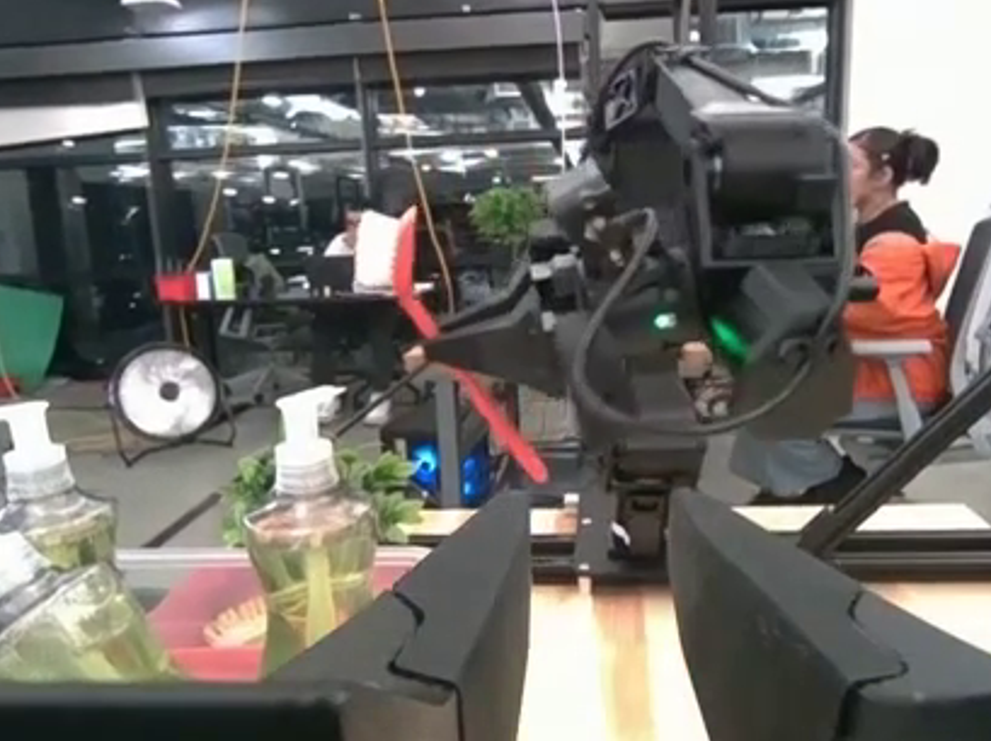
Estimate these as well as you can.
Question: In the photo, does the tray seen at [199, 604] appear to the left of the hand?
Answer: yes

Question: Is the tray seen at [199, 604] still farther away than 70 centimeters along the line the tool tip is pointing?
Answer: no

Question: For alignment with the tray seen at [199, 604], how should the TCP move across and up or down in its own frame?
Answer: left 21.1 centimeters, down 22.2 centimeters

